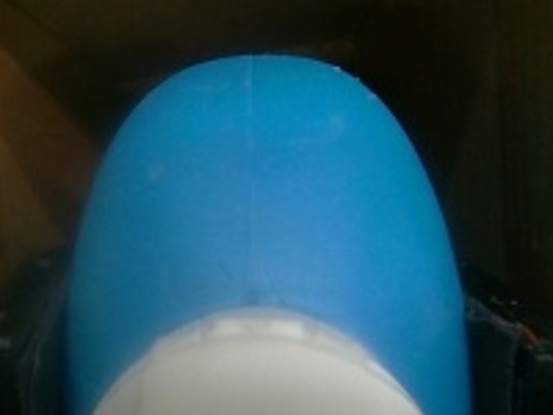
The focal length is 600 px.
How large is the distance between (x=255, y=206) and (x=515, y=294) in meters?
0.040

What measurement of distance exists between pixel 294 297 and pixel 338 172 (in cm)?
1.6

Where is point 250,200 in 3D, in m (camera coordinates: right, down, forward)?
(-0.003, -0.001, 0.068)

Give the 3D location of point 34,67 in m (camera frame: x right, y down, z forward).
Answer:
(-0.047, -0.027, 0.113)

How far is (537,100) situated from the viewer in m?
0.099

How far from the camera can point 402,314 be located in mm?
70

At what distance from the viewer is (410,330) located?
7.1 centimetres

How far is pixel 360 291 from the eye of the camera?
68 mm

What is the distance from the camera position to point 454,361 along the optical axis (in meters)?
0.076

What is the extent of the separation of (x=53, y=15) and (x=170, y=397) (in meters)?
0.093

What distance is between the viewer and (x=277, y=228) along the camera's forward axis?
67mm

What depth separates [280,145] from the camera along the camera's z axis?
7.1 cm

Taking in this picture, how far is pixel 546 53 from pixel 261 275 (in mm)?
59

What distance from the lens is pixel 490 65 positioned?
0.315 ft

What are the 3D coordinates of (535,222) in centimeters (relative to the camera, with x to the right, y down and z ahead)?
(3.3, 0.2, 8.5)

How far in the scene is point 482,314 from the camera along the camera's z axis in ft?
0.267

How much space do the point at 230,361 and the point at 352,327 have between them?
16 mm
